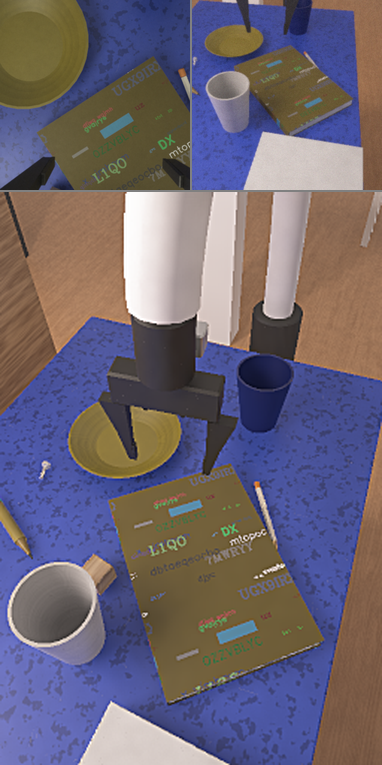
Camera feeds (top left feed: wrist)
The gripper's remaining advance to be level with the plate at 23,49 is 11 centimetres.
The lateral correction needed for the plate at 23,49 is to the left.
